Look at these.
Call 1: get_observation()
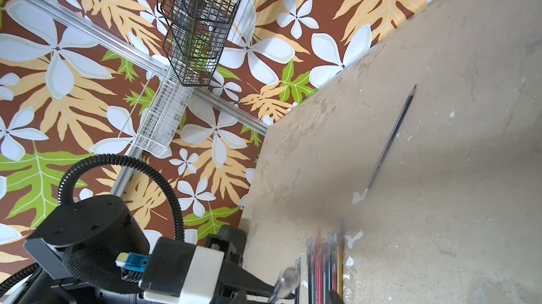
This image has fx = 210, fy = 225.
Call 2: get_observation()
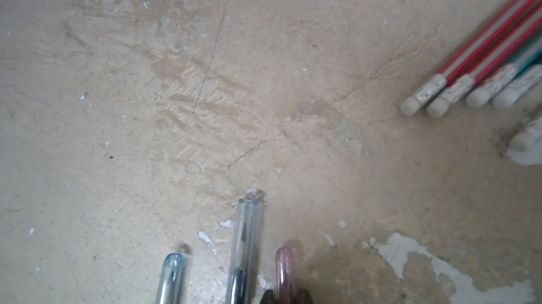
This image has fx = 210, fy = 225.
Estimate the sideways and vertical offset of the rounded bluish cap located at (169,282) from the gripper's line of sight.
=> left by 2.2 inches, then up by 0.1 inches
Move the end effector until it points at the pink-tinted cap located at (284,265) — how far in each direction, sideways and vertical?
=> left by 0.0 inches, then up by 0.5 inches
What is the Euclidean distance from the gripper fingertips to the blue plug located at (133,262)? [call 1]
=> 4.6 inches
